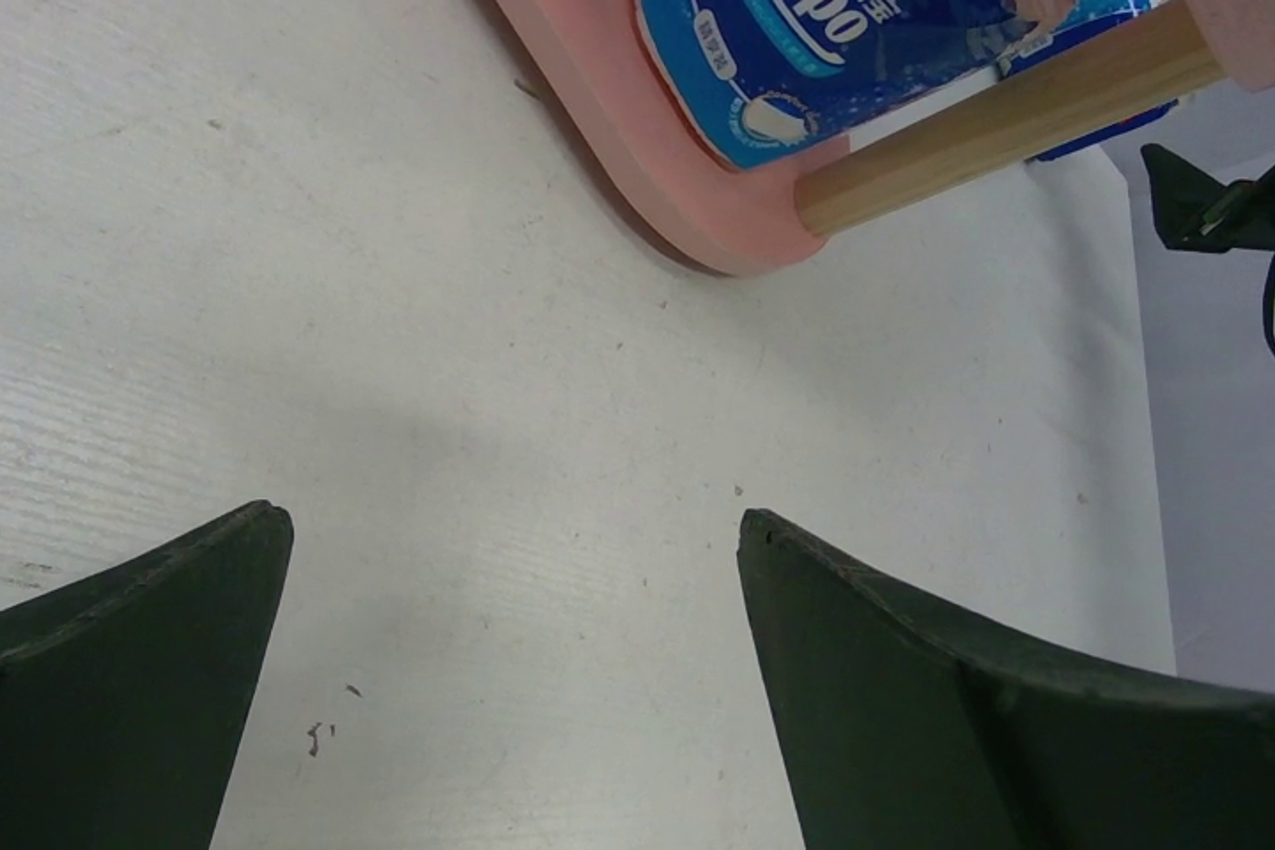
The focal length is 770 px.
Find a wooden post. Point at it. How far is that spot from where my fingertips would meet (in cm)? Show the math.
Where the fingertips would meet: pixel (509, 522), depth ≈ 14.9 cm
Wooden post: pixel (1148, 62), depth ≈ 23.3 cm
Forward = object depth − fingertip depth = 23.3 − 14.9 = 8.4 cm
Right of the fingertips ≈ 19.4 cm
Down from the fingertips ≈ -13.2 cm
Distance = √(forward² + right² + down²) = √(8.4² + 19.4² + (-13.2)²) = 24.9 cm
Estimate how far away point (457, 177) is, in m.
0.266
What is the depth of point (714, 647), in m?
0.306
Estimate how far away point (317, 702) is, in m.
0.210
